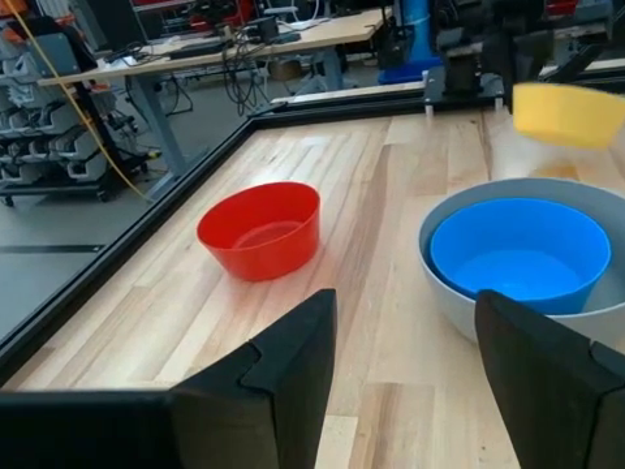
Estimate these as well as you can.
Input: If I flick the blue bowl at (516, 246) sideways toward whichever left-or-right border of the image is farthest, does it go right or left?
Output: left
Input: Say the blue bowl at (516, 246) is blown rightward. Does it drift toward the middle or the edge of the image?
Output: the edge
